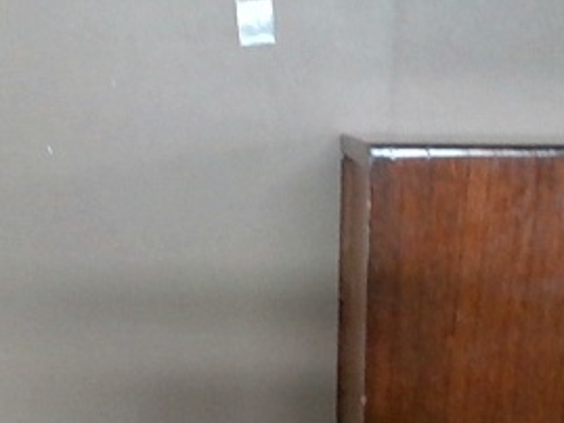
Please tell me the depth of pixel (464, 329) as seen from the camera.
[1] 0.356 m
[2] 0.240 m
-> [1]
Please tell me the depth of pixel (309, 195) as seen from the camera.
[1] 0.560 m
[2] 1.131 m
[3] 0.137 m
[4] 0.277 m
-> [1]
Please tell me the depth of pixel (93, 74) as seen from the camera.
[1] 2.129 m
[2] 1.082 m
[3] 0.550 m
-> [3]
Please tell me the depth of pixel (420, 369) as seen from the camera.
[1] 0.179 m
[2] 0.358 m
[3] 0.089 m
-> [2]
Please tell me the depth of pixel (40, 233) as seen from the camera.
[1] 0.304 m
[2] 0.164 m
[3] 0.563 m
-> [3]
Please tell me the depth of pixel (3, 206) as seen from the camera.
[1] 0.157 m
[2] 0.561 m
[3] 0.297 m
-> [2]
